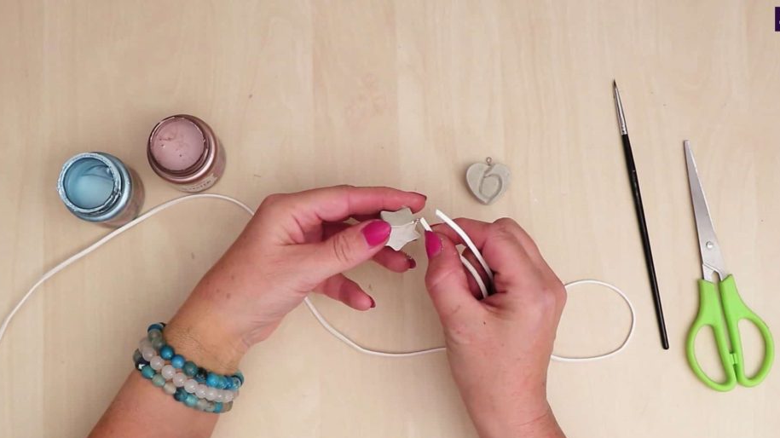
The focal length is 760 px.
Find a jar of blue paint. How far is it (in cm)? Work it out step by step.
Location: (101, 188)
Endpoints: (61, 170), (141, 207)
Size in the image = √((141 − 61)² + (207 − 170)²) = 88 px
Actual size ≈ 5.7 cm
Depth = focal length × actual size ÷ size in the image = 760 × 5.7 ÷ 88 = 49.2 cm
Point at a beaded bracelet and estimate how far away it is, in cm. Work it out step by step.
Location: (186, 379)
Endpoints: (139, 348), (232, 405)
Size in the image = √((232 − 139)² + (405 − 348)²) = 109 px
Actual size ≈ 6.6 cm
Depth = focal length × actual size ÷ size in the image = 760 × 6.6 ÷ 109 = 46.0 cm
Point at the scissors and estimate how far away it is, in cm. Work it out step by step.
Location: (720, 302)
Endpoints: (687, 141), (739, 383)
Size in the image = √((739 − 687)² + (383 − 141)²) = 248 px
Actual size ≈ 16.9 cm
Depth = focal length × actual size ÷ size in the image = 760 × 16.9 ÷ 248 = 51.8 cm
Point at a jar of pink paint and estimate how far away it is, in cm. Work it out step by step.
Location: (186, 152)
Endpoints: (156, 124), (215, 182)
Size in the image = √((215 − 156)² + (182 − 124)²) = 83 px
Actual size ≈ 5.3 cm
Depth = focal length × actual size ÷ size in the image = 760 × 5.3 ÷ 83 = 48.5 cm
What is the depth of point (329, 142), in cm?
52.9
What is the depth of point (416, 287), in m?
0.519
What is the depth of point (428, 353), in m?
0.510
